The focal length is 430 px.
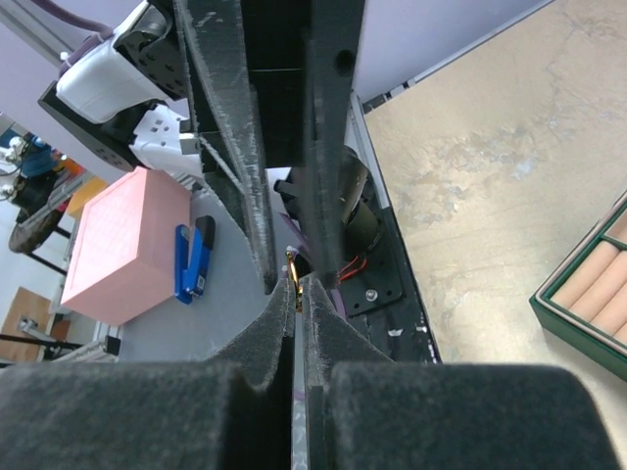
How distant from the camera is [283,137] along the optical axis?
199 mm

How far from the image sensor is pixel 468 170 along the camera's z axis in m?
0.500

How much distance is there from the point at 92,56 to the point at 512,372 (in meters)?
0.411

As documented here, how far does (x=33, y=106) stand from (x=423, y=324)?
28.35 inches

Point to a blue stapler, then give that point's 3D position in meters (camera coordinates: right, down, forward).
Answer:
[192,262], at (-0.188, 0.043, 0.655)

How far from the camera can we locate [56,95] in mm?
430

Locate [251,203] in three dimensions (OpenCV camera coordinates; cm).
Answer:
(-2.1, -1.1, 14.5)

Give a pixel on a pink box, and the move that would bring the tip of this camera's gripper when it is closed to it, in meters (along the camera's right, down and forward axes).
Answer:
(120,245), offset (-0.286, -0.002, 0.485)

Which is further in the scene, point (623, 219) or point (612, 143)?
point (612, 143)

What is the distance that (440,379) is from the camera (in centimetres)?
3.3

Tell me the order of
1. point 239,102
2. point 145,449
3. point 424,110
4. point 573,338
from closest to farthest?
point 145,449 → point 239,102 → point 573,338 → point 424,110

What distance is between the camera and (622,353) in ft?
0.918

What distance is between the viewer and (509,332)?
1.262 ft

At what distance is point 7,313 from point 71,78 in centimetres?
238.0

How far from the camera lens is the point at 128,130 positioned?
18.70 inches

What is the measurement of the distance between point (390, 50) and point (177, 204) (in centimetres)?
43.2

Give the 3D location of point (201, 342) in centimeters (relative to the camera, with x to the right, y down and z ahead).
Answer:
(-15.9, 15.1, 59.4)

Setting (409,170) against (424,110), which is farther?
(424,110)

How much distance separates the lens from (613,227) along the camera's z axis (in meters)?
0.329
